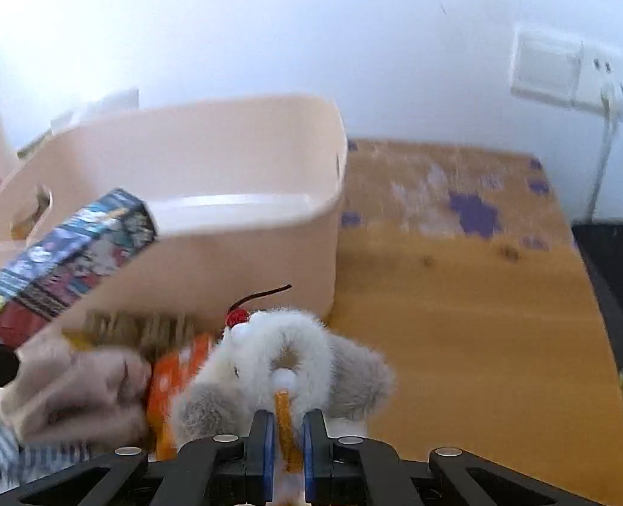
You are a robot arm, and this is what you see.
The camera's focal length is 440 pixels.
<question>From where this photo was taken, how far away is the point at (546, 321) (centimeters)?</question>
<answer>34.2 centimeters</answer>
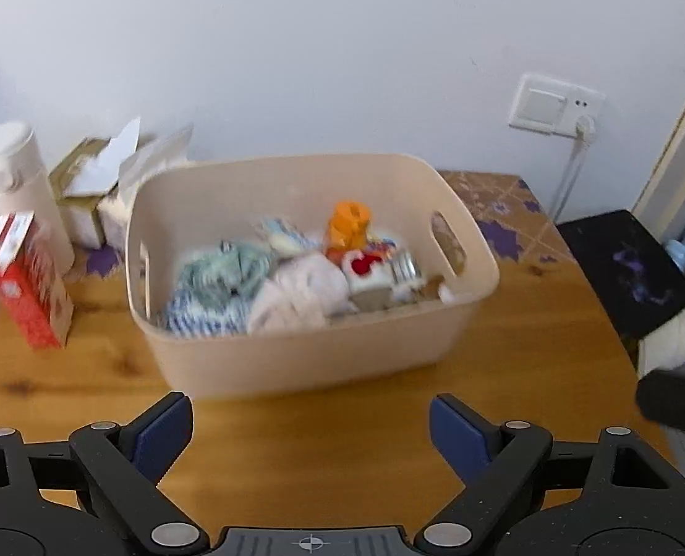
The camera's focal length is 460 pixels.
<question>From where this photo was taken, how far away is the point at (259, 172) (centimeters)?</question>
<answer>45.8 centimeters</answer>
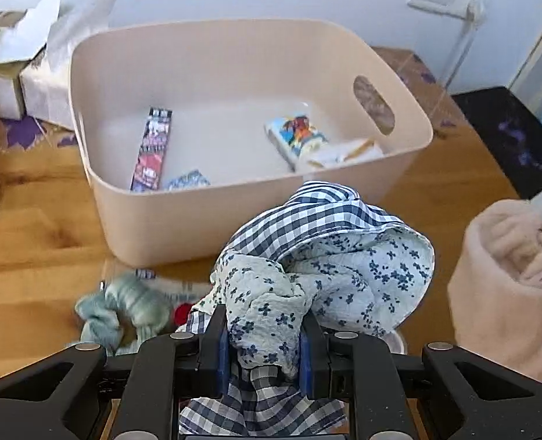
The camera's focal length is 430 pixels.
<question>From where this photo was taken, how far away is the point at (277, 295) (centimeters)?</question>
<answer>11.7 centimeters</answer>
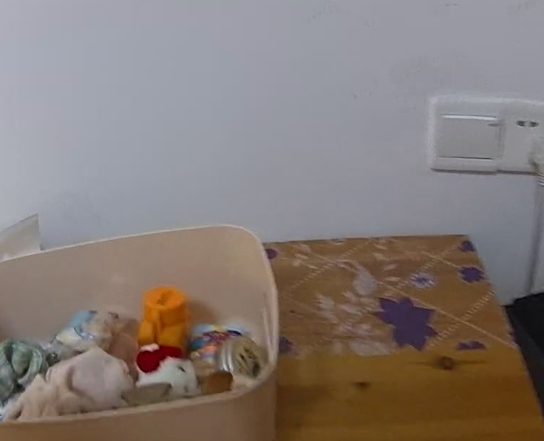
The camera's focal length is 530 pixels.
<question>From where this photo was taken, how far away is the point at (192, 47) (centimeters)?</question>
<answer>53.7 centimeters</answer>
